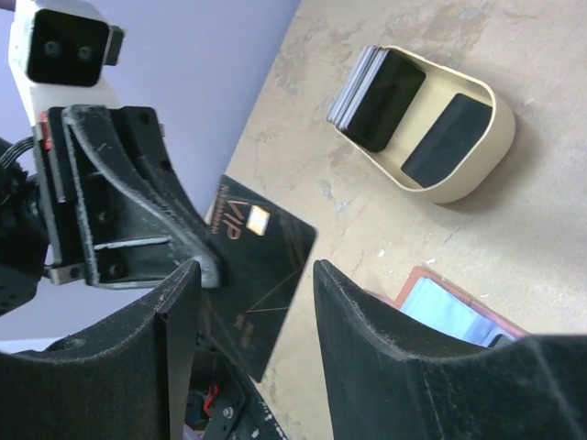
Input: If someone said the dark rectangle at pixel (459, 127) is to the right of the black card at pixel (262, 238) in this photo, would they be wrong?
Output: no
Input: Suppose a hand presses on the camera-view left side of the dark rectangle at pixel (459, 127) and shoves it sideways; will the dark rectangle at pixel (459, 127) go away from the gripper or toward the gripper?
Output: away from the gripper
